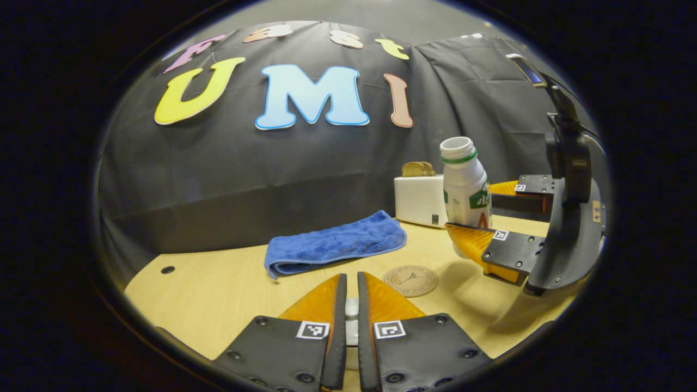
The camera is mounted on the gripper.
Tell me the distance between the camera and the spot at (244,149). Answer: The estimated depth of the spot at (244,149) from the camera is 16.1 inches.
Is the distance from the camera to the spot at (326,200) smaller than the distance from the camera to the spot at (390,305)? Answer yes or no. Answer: No.
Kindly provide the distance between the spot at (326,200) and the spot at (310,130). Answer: The spot at (326,200) and the spot at (310,130) sit about 9.9 inches from each other.
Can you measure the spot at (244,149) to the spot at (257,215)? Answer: distance from the spot at (244,149) to the spot at (257,215) is roughly 8.6 inches
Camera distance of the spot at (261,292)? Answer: The range from the camera to the spot at (261,292) is 9.5 inches.
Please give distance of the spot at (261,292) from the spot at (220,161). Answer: Going straight from the spot at (261,292) to the spot at (220,161) covers 15.7 inches.
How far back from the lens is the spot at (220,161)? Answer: The spot at (220,161) has a depth from the camera of 14.9 inches.
